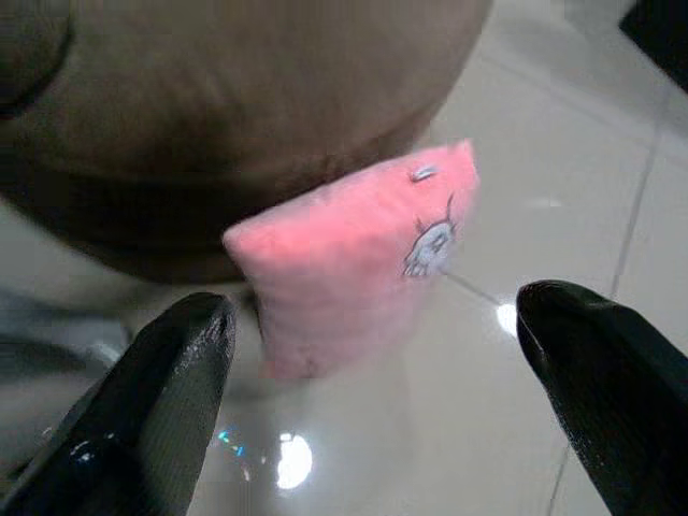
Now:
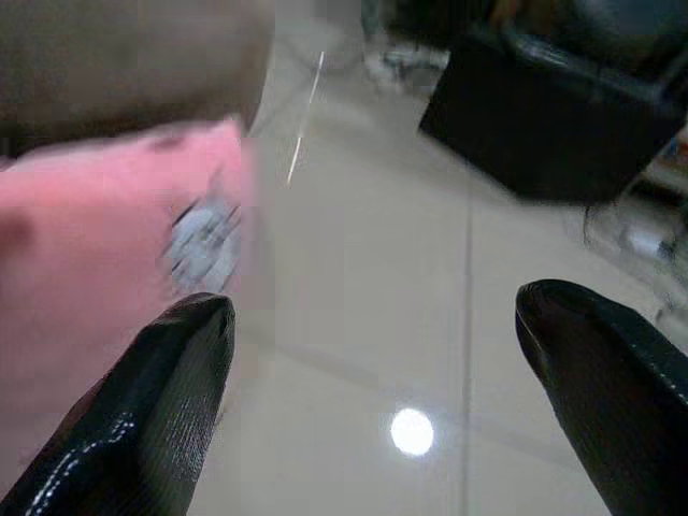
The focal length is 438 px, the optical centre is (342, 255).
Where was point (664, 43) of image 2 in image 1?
out of view
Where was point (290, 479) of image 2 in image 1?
[451, 389]
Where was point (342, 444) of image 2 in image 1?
[491, 370]
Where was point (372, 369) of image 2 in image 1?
hidden
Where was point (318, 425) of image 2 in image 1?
[473, 353]
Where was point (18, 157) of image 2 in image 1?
[304, 181]
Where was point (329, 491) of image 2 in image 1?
[479, 402]
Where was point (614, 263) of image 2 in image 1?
out of view
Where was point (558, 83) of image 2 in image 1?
out of view
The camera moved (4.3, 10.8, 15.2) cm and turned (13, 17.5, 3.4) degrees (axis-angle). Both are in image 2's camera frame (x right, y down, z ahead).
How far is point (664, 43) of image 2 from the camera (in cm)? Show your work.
Match in image 1: out of view, so can't triangulate
Depth: about 101.6 cm
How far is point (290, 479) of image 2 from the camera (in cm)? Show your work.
Match in image 1: (451, 389)
Lens distortion: small
Corrected for the turn = (451, 389) rotated by (-13, -17.5, -3.4) degrees = (330, 498)
Parallax in x = 330 - 290 = 40 px
Pixels from centre = 330 - 342 = -12 px
Depth = (focal length * move right - pixels from centre * move ahead) / parallax = (438 * 4.3 - (-12) * 15.2) / 40 = (1883.4 - (-182.4)) / 40 = 2065.8 / 40 = 51.6 cm
